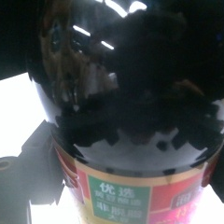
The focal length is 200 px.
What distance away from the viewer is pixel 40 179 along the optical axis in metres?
0.08

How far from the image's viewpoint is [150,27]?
4.2 cm

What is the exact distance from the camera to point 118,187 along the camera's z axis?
64 mm

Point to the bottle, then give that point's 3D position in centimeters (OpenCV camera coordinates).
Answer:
[143, 84], at (0.7, -0.6, 4.5)

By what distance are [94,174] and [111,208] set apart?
1.6cm

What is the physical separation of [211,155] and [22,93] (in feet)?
1.23

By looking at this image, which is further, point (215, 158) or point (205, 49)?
point (215, 158)

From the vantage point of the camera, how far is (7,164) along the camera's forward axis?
0.07 metres

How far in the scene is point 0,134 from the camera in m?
0.28

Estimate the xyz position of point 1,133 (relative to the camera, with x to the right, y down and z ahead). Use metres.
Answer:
(-0.153, 0.029, 0.280)

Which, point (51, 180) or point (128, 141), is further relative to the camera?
point (51, 180)

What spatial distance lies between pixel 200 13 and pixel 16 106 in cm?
34.5

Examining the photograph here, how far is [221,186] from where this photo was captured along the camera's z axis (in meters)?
0.08

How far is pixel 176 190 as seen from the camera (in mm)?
65

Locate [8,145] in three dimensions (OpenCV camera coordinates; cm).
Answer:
(-13.2, 4.2, 25.9)

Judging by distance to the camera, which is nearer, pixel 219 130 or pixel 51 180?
pixel 219 130

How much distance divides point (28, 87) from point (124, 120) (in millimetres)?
391

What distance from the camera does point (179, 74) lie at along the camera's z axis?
0.04 m
